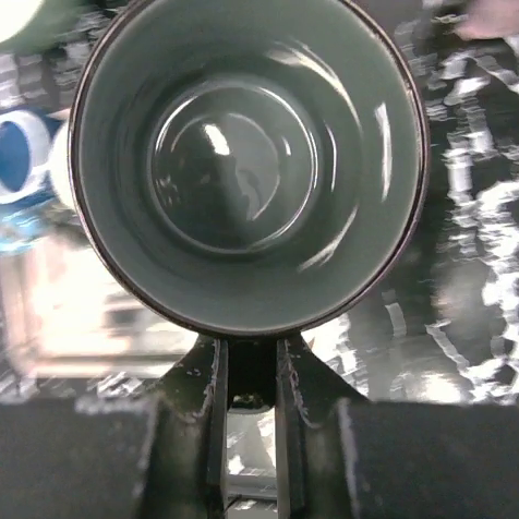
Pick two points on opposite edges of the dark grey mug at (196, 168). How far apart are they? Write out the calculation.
True size ≈ 8.5 cm
Edges: (70, 168), (426, 168)
Size in the image = 426 − 70 = 356 px
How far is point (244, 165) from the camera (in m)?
0.131
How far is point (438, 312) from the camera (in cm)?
30.7
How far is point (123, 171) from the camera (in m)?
0.115
